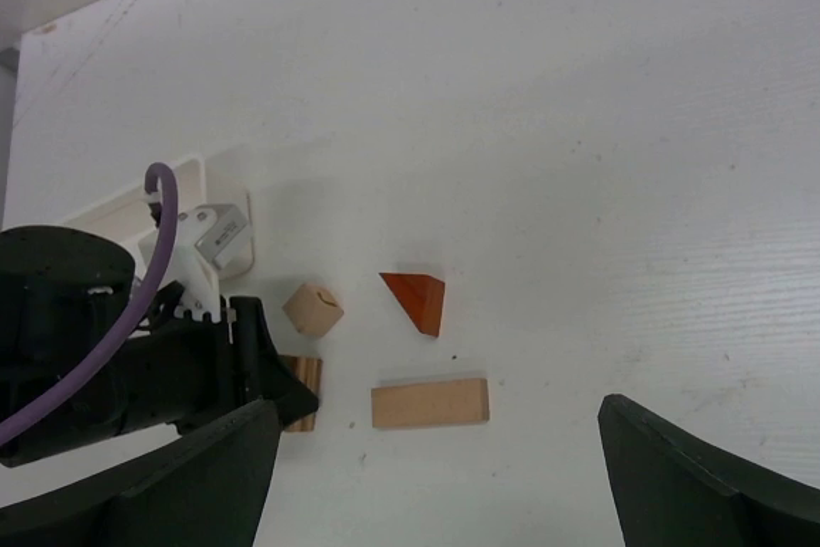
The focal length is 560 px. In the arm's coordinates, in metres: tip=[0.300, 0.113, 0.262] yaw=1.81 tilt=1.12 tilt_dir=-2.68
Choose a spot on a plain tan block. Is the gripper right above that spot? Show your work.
Plain tan block: at (456, 402)
Going straight down, the gripper lands at: (606, 429)
Gap right in the picture ≈ -0.099 m
Gap up in the picture ≈ 0.021 m
Picture right, in the arm's axes = (cos(yaw), sin(yaw)) = (cos(1.81), sin(1.81)) = (-0.237, 0.972)
Picture up, in the arm's axes = (-sin(yaw), cos(yaw)) = (-0.972, -0.237)
Move = gap right × picture right + gap up × picture up = -0.099 × (-0.237, 0.972) + 0.021 × (-0.972, -0.237) = (0.003, -0.101) m
New position = tip + move = (0.300, 0.113) + (0.003, -0.101) = (0.303, 0.012) m
Length of the move = √(0.003² + (-0.101)²) = 0.101 m
Lined up (within 0.02 m)? 0.101 ≥ 0.02, so no
